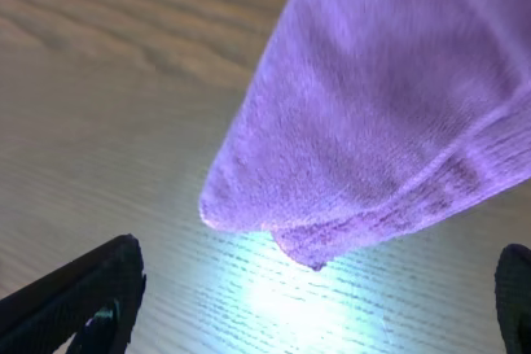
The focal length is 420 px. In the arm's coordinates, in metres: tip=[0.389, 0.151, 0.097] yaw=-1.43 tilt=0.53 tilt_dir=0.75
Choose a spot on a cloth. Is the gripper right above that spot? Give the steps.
Cloth: at (507, 25)
Spot straight below the gripper: (382, 203)
Error right in the image ~ 0.048 m
Error up in the image ~ 0.072 m
Image right, in the arm's axes = (cos(yaw), sin(yaw)) = (cos(-1.43), sin(-1.43)) = (0.140, -0.990)
Image up, in the arm's axes = (-sin(yaw), cos(yaw)) = (0.990, 0.140)
Move = error right * image right + error up * image up = 0.048 * (0.140, -0.990) + 0.072 * (0.990, 0.140) = (0.078, -0.037) m
Target = tip + move = (0.389, 0.151) + (0.078, -0.037) = (0.467, 0.114) m
Length of the move = sqrt(0.078**2 + (-0.037)**2) = 0.086 m
Lined up (within 0.02 m)? 0.086 >= 0.02, so no
